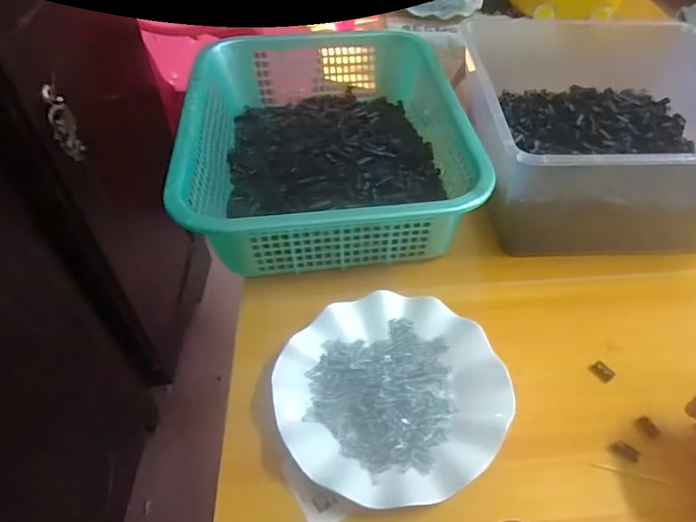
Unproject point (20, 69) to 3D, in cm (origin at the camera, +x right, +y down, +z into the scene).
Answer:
(-33.1, -19.5, 54.3)

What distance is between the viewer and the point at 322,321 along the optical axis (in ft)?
1.483

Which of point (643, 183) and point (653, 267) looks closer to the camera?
point (643, 183)

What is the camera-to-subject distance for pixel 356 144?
1.996ft

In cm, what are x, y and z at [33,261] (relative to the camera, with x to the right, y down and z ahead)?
(-37.4, 0.0, 63.7)

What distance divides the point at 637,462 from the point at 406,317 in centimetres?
21.7

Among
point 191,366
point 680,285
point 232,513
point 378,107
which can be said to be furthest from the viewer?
point 191,366

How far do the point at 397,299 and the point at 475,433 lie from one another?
0.139 m

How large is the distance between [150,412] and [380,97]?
0.682 m

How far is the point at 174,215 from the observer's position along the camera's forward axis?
0.443 metres

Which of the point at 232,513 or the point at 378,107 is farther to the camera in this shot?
the point at 378,107

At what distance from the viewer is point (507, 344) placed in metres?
0.501

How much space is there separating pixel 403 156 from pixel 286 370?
29.1 centimetres

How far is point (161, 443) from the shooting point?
937mm

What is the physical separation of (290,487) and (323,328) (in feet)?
0.430

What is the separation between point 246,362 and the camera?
448mm

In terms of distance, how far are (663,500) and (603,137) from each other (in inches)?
16.40

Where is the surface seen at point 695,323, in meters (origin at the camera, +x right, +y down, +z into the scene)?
(0.346, 0.062, 0.475)

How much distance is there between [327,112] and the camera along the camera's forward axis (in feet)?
2.298

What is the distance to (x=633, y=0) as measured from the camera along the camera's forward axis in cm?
98.2

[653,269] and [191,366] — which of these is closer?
[653,269]

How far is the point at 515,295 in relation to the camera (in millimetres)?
550

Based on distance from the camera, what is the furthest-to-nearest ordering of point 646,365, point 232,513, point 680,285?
point 680,285 > point 646,365 > point 232,513
